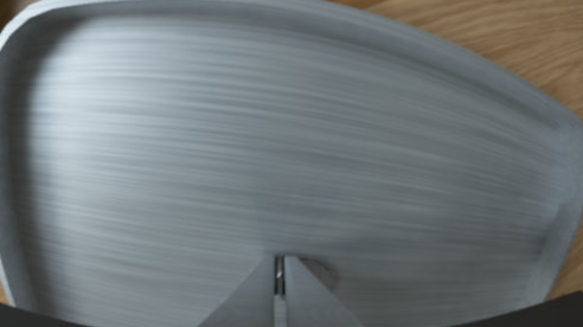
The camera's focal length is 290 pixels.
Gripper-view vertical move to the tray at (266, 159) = up
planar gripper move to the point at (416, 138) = right by 5.2 centimetres / up by 4.7 centimetres
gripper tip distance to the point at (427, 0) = 12.0 centimetres
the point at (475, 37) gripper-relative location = right by 8.4 centimetres / up by 9.4 centimetres / forward by 1.1 centimetres
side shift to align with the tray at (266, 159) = left by 0.4 centimetres
